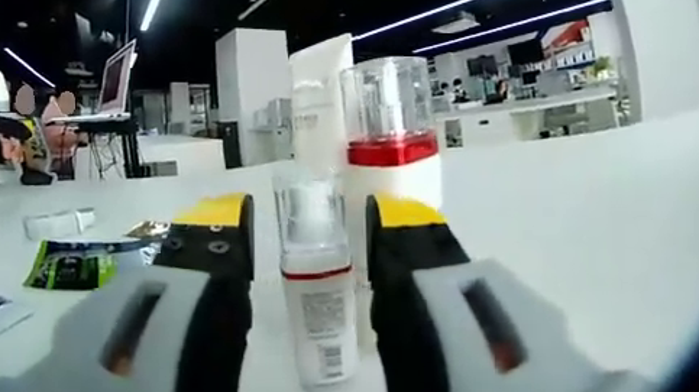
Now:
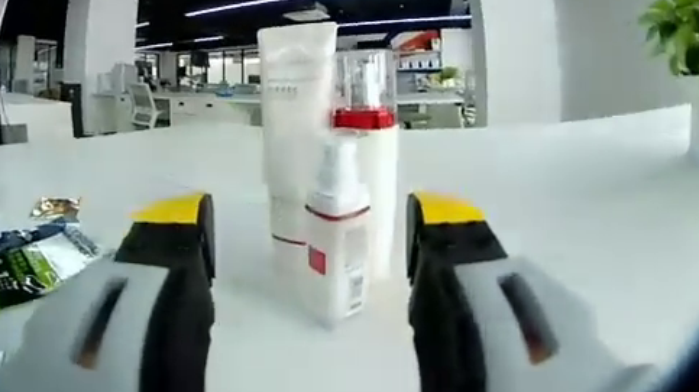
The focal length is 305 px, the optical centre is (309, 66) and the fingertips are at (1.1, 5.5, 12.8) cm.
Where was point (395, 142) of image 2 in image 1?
[439, 168]
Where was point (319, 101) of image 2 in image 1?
[335, 129]
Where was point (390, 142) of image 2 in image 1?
[428, 169]
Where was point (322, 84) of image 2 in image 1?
[337, 109]
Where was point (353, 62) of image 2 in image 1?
[362, 82]
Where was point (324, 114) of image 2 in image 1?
[340, 143]
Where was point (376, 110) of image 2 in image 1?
[391, 134]
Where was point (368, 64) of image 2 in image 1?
[381, 76]
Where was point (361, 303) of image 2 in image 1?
[342, 372]
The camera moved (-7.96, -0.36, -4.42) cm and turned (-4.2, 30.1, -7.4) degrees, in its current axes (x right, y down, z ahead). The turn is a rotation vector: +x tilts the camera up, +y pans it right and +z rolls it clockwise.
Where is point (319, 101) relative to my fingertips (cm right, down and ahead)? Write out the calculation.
Match in image 1: (335, 129)
Lens distortion: small
Without the rotation = (335, 129) rotated by (4.2, -30.1, 7.4) degrees = (158, 103)
Shift in x = 158 − 319 = -161 px
Pixels from centre = 158 − 309 = -151 px
Depth = (focal length × move right − pixels from centre × move ahead) ÷ shift = (305 × (-7.96) − (-151) × (-4.42)) ÷ (-161) = (-2427.8 − 667.42) ÷ (-161) = -3095.22 ÷ (-161) = 19.2 cm
Right of the camera = (x − centre x) × depth ÷ focal length = (319 − 309) × 19.2 ÷ 305 = 0.6 cm
Down from the camera = (y − centre y) × depth ÷ focal length = (101 − 66) × 19.2 ÷ 305 = 2.2 cm
Offset = (right, down, depth) − fingertips = (0.6, 2.2, 19.2) − (1.1, 5.5, 12.8) = (-0.5, -3.3, 6.4) cm
If I closed now, would that point be between the fingertips? no
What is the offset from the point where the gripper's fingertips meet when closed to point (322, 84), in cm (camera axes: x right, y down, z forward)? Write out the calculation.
Match in image 1: (337, 109)
Lens distortion: small
Without the rotation = (337, 109) rotated by (4.2, -30.1, 7.4) degrees = (163, 81)
Shift in x = 163 − 322 = -159 px
Pixels from centre = 163 − 309 = -146 px
Depth = (focal length × move right − pixels from centre × move ahead) ÷ shift = (305 × (-7.96) − (-146) × (-4.42)) ÷ (-159) = (-2427.8 − 645.32) ÷ (-159) = -3073.12 ÷ (-159) = 19.3 cm
Right of the camera = (x − centre x) × depth ÷ focal length = (322 − 309) × 19.3 ÷ 305 = 0.8 cm
Down from the camera = (y − centre y) × depth ÷ focal length = (84 − 66) × 19.3 ÷ 305 = 1.1 cm
Offset = (right, down, depth) − fingertips = (0.8, 1.1, 19.3) − (1.1, 5.5, 12.8) = (-0.3, -4.4, 6.5) cm
If I closed now, would that point be between the fingertips? no
